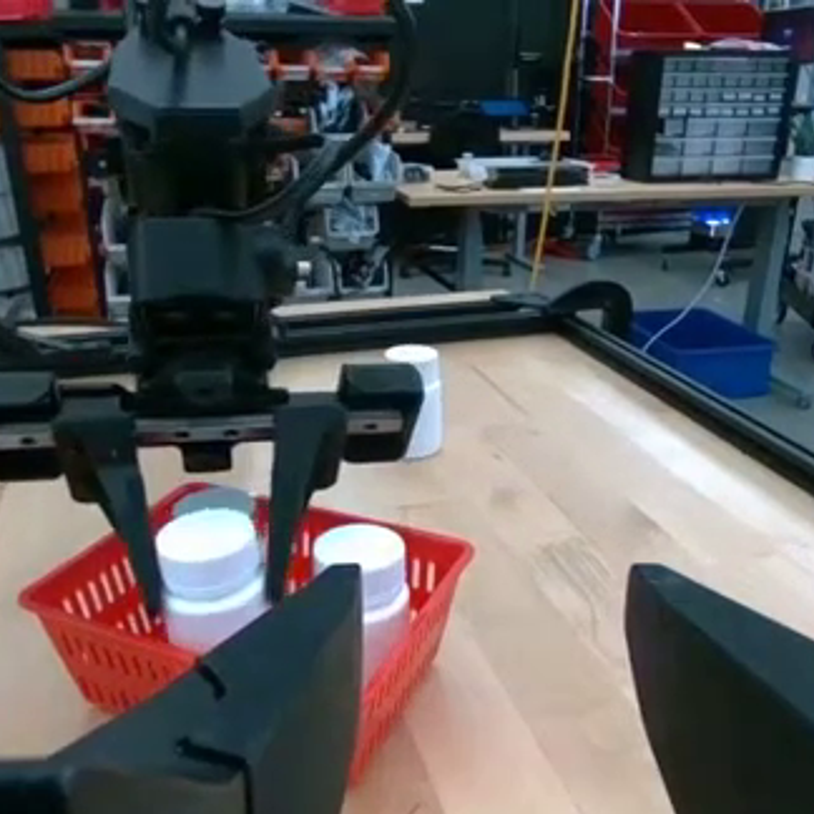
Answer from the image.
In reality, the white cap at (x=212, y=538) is 4 centimeters wide.
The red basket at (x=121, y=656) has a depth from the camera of 30 centimeters.
